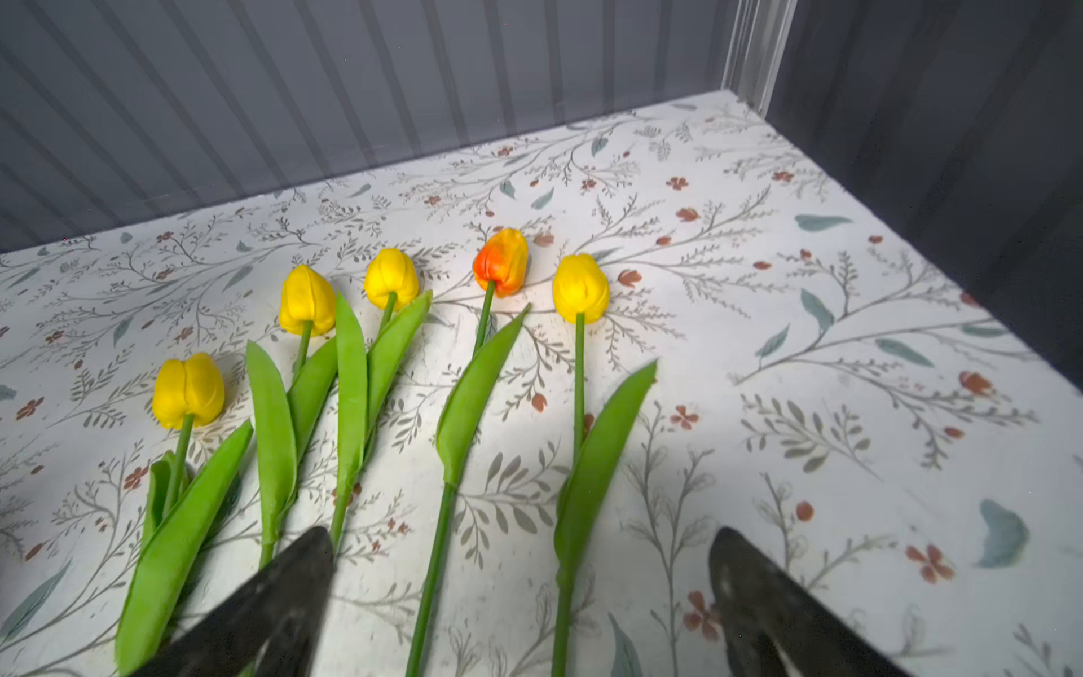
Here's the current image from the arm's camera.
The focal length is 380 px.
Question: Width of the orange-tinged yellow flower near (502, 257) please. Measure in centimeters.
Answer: 3.0 cm

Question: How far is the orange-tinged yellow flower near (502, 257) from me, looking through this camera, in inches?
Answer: 9.0 in

